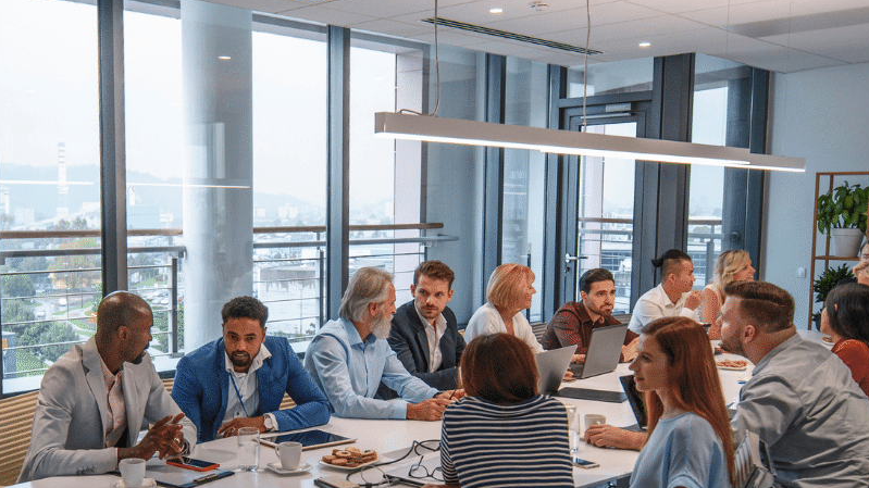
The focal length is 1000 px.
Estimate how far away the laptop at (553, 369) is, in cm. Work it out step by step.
Edge pixels: (555, 349), (555, 394)
Real span ≈ 18.7 cm
Apparent span = 394 - 349 = 45 px
Depth = focal length × real span / apparent span = 1000 × 18.7 / 45 = 415.6 cm
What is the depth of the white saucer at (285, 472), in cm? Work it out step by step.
Edge pixels: (263, 469), (312, 471)
Real span ≈ 15.7 cm
Apparent span = √((312 - 263)² + (471 - 469)²) = 49 px
Depth = focal length × real span / apparent span = 1000 × 15.7 / 49 = 320.4 cm
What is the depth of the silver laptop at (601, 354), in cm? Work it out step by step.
Edge pixels: (626, 326), (581, 378)
Real span ≈ 35.8 cm
Apparent span = √((626 - 581)² + (378 - 326)²) = 69 px
Depth = focal length × real span / apparent span = 1000 × 35.8 / 69 = 518.8 cm
